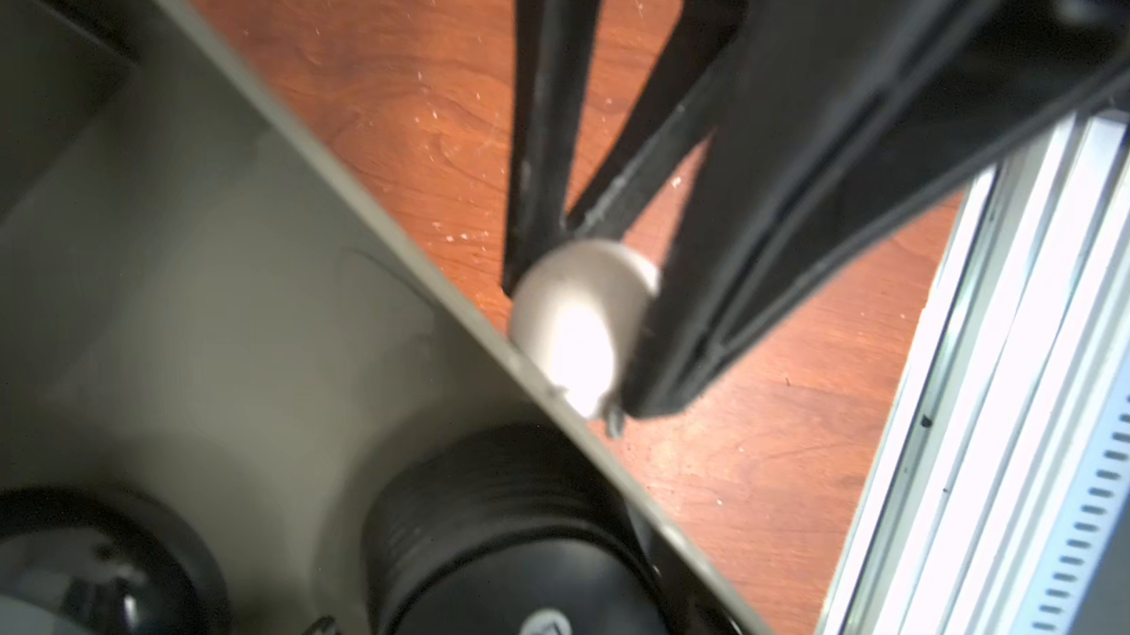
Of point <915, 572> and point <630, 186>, point <630, 186> is higher.
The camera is 248 millimeters above the work surface.
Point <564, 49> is 183 millimeters above the work surface.
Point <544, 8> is 185 millimeters above the work surface.
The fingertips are 164 millimeters off the work surface.
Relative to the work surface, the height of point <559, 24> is 184 millimeters.
